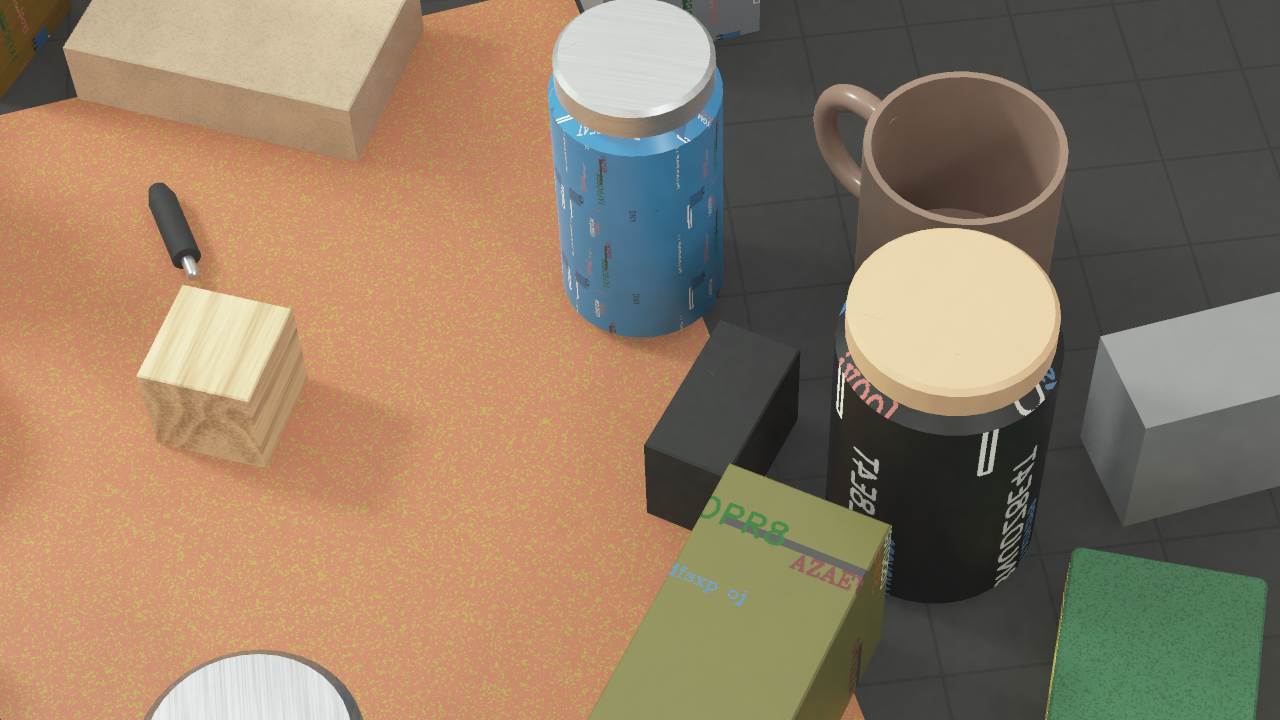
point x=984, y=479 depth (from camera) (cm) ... 87
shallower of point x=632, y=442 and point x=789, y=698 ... point x=789, y=698
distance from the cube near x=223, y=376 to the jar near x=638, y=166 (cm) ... 18
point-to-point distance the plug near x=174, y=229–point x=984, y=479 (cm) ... 37
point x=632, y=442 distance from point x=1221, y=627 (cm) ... 24
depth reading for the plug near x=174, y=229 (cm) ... 104
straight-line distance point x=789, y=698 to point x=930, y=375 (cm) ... 12
